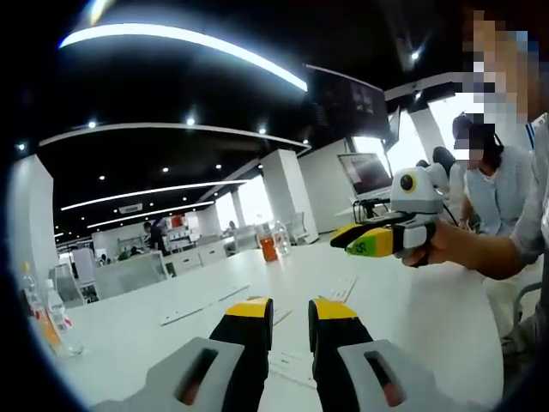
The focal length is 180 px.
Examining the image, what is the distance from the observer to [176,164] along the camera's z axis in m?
3.638

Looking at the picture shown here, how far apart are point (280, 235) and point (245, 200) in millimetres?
5004

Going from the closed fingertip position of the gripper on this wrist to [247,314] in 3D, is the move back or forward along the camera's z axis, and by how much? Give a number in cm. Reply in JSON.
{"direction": "back", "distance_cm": 4.1}

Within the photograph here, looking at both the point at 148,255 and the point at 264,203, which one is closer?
the point at 148,255

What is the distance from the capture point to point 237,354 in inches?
1.94

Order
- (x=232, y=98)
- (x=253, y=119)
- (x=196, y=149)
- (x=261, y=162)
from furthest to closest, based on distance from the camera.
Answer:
(x=261, y=162) > (x=196, y=149) > (x=253, y=119) > (x=232, y=98)

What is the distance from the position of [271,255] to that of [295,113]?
3315mm

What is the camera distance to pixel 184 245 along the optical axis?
4.949 m

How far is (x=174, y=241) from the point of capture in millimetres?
4853

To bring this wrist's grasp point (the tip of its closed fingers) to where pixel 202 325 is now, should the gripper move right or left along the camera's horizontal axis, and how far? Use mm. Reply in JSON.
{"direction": "left", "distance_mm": 177}

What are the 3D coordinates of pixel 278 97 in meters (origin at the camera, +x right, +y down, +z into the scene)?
(-0.171, -1.954, 2.640)

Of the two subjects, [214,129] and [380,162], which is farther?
[214,129]

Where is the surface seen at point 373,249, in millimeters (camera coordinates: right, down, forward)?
(76, 33, 147)

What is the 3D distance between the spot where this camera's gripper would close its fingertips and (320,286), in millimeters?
301

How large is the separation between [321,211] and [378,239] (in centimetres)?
504.5

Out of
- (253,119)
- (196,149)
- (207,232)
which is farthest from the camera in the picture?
(207,232)

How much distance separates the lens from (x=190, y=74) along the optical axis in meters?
1.526

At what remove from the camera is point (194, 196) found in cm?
565.6

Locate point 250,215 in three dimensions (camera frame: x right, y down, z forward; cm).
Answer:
(-118.8, 7.4, 555.4)

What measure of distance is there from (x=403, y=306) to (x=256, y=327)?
0.804 feet

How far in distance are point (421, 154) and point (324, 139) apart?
2649 millimetres

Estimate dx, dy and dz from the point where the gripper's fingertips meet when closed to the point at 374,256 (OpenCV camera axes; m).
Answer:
(0.080, -0.011, 0.024)

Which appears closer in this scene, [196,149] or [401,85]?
[401,85]

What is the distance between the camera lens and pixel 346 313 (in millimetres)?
82

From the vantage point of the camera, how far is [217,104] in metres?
2.329

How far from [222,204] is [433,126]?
256.79 inches

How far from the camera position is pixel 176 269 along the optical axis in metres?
1.897
